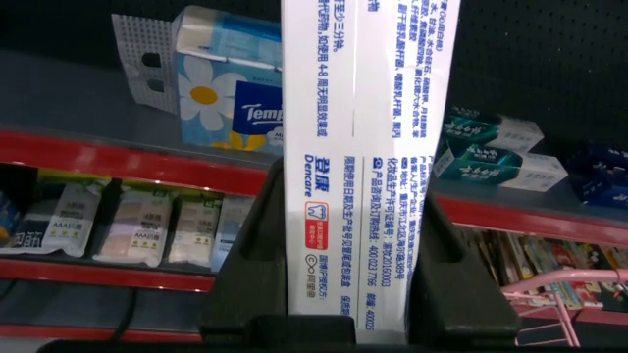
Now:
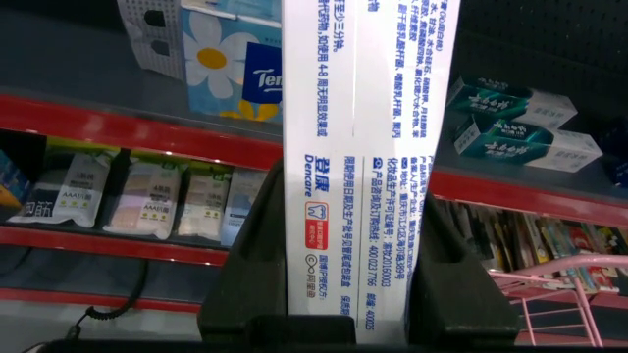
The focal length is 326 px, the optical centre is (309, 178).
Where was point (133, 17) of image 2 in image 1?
[132, 59]
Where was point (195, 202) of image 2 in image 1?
[186, 229]
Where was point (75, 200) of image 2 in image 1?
[65, 230]
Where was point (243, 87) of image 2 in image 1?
[233, 120]
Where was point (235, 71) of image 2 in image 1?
[226, 106]
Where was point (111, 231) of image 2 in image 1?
[100, 260]
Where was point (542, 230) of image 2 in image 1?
[525, 248]
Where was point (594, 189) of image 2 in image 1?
[563, 207]
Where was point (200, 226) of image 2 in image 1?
[191, 253]
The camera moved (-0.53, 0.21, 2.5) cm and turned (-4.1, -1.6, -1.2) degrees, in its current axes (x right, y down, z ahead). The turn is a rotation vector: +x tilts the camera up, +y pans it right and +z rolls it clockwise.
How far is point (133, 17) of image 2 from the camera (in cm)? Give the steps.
Match in image 1: (132, 59)
Lens distortion: small
Corrected for the turn = (132, 59) rotated by (4.1, 1.6, 1.2) degrees = (141, 30)
Disparity in y = 30 - 17 = 13 px
Pixels from centre = 30 - 178 = -148 px
Depth = (focal length · move down - pixels from centre · move ahead) / disparity = (326 · 0.21 - (-148) · 2.5) / 13 = (68.46 - (-370)) / 13 = 438.46 / 13 = 33.7 cm
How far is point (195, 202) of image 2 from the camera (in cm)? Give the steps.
Match in image 1: (186, 229)
Lens distortion: small
Corrected for the turn = (186, 229) rotated by (4.1, 1.6, 1.2) degrees = (196, 203)
Disparity in x = 196 - 195 = 1 px, too small to triangulate
Depth by eye ≈ 76.1 cm
